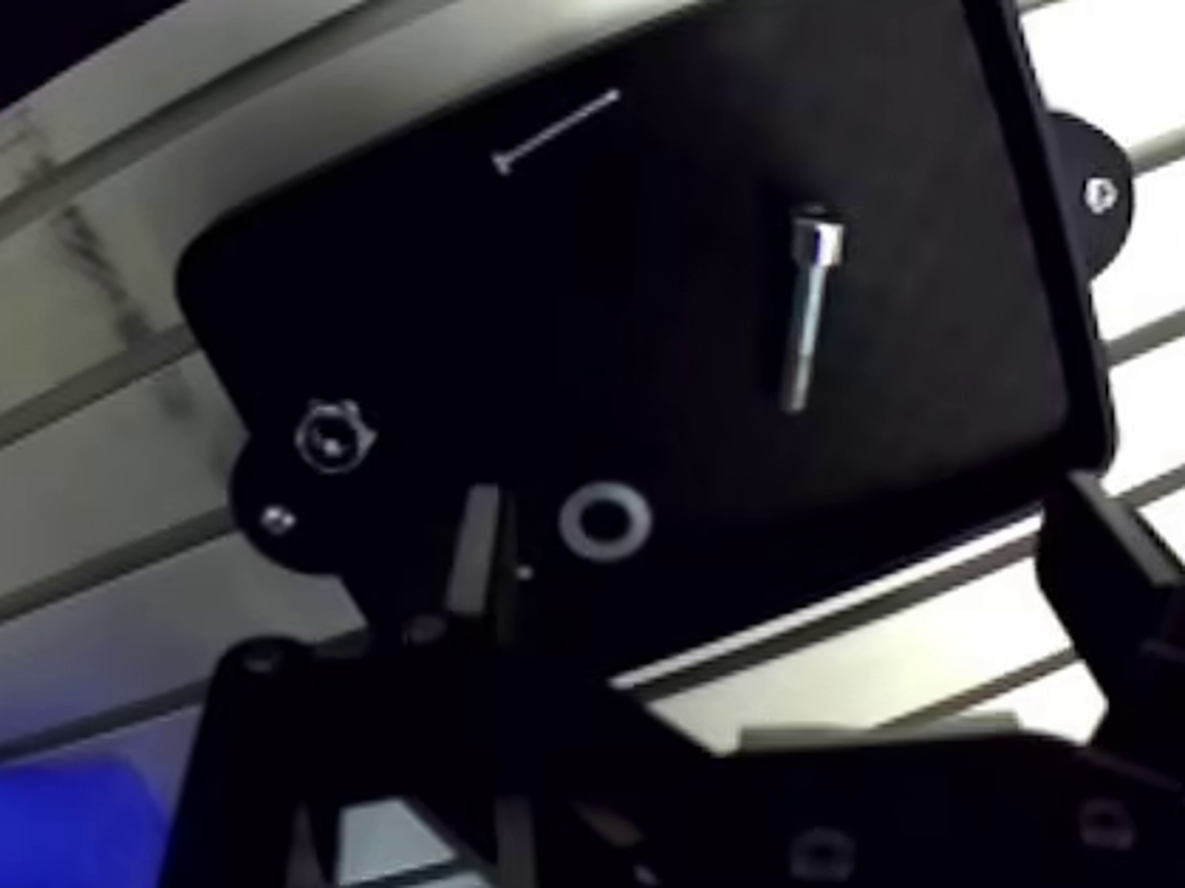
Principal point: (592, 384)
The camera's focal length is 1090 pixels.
Q: Could you estimate the x, y, z coordinates of the nut relative to the camera? I'd like them in cm, and the axes are x right, y down, z forward.
A: (-6.2, 1.1, 26.0)
